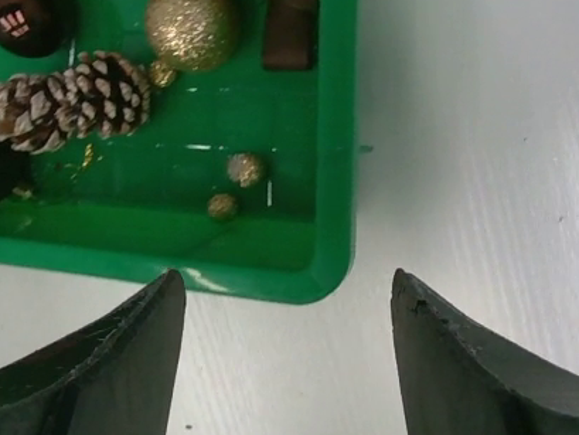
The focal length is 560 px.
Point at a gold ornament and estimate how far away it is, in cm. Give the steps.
Position in the image: (191, 14)
Edge pixels: (146, 23), (238, 23)
Size in pixels = 238 - 146 = 92 px
Actual size ≈ 3.5 cm
Depth = focal length × actual size / size in pixels = 560 × 3.5 / 92 = 21.3 cm
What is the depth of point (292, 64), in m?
0.22
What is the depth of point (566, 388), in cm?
7.6
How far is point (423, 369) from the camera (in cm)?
11.1
